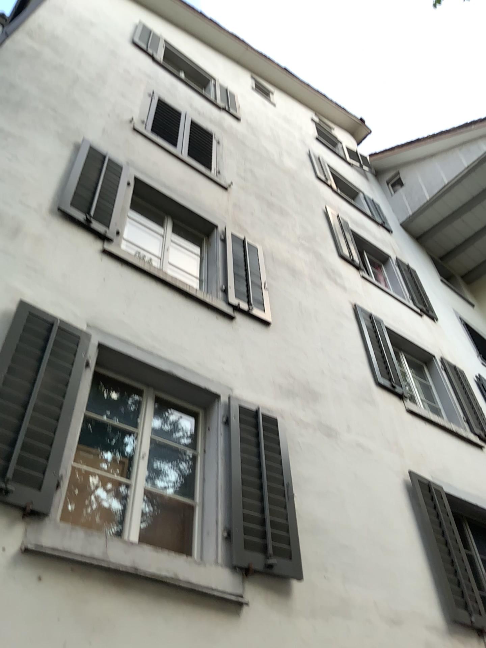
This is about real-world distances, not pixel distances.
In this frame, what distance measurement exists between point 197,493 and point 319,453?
1335 mm

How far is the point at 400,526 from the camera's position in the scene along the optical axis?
4855 mm

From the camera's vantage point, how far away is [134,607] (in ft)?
9.57

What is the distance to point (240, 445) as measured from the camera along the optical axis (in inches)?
164

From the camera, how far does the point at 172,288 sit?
500 cm

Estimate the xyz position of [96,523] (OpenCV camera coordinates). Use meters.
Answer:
(-0.93, 1.27, 3.42)

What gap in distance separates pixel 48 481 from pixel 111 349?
1234mm

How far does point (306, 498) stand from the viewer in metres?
4.29

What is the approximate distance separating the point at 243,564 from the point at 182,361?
1608 mm

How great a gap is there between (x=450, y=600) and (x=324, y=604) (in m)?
1.54

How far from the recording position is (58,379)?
344 cm

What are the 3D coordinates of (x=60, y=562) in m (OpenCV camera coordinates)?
(-0.96, 1.25, 2.84)

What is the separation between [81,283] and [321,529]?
267 cm

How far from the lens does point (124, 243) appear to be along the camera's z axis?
16.1 ft

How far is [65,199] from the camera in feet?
15.5

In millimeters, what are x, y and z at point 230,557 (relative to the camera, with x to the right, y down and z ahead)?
(-89, 1520, 3512)

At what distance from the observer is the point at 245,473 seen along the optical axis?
13.2 feet

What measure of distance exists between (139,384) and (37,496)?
139 cm
